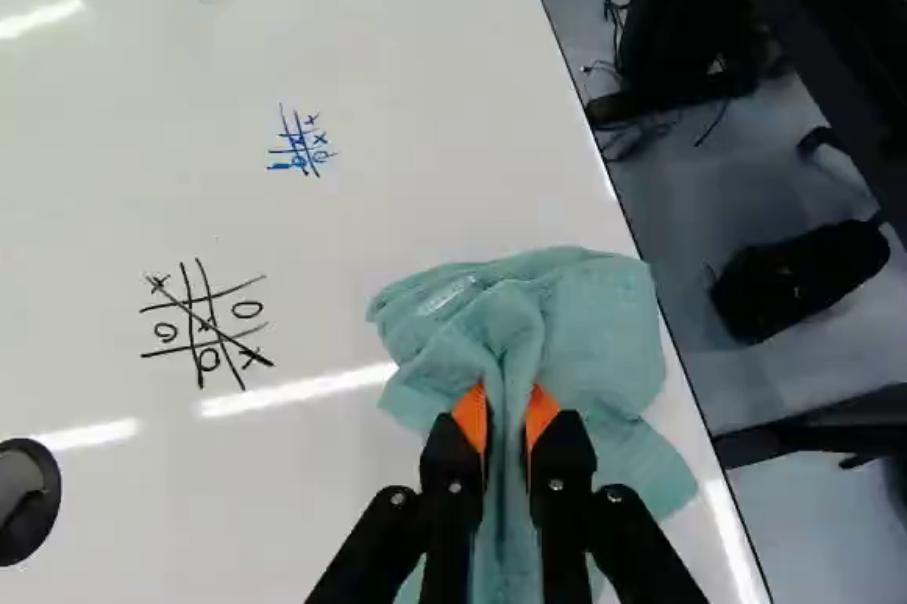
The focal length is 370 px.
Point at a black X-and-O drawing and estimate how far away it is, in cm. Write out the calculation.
Position in the image: (195, 333)
Endpoints: (155, 323), (267, 323)
Span in pixels = 267 - 155 = 112 px
Physical span ≈ 9.1 cm
Distance from the camera = focal length × physical span / span in pixels = 370 × 9.1 / 112 = 30.1 cm
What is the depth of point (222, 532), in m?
0.252
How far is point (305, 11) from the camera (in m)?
0.363
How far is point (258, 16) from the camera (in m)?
0.363
